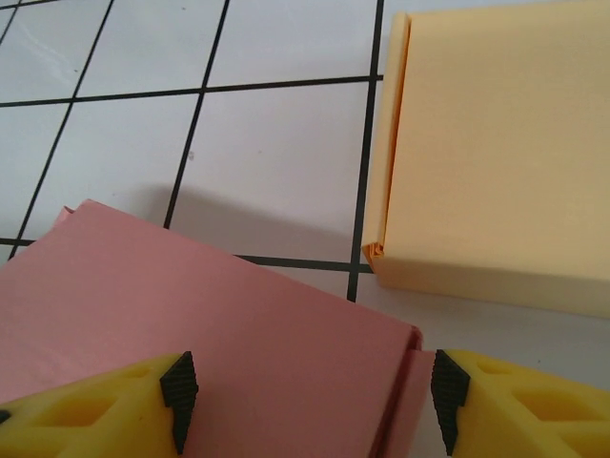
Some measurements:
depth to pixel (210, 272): 12.9 centimetres.
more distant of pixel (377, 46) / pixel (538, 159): Pixel (377, 46).
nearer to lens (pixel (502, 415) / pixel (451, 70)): Pixel (502, 415).
